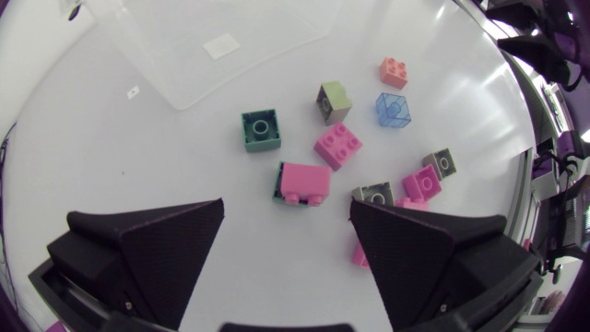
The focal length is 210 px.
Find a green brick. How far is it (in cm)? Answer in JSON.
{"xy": [259, 121], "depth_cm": 18.2}
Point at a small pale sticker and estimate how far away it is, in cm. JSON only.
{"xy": [224, 44], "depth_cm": 24.1}
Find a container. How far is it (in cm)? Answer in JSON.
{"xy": [191, 41], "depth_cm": 24.3}
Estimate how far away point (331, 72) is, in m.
0.234
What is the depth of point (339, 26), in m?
0.271
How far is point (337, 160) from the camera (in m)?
0.176
